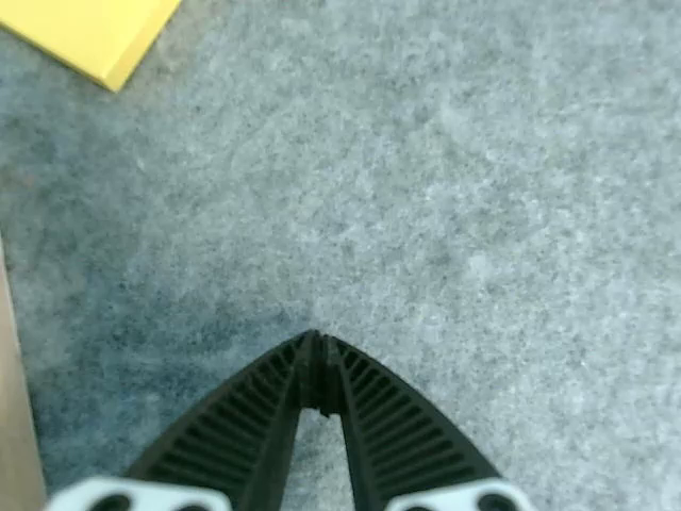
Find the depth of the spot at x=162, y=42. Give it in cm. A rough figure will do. Looks like 15 cm.
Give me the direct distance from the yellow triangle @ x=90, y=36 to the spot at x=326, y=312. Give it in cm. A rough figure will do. Somewhere around 11 cm.
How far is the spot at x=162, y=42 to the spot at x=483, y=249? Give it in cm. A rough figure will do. Roughly 12 cm in a straight line.
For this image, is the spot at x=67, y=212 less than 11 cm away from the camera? No
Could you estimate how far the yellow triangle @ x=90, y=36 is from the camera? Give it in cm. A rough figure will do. Around 14 cm.
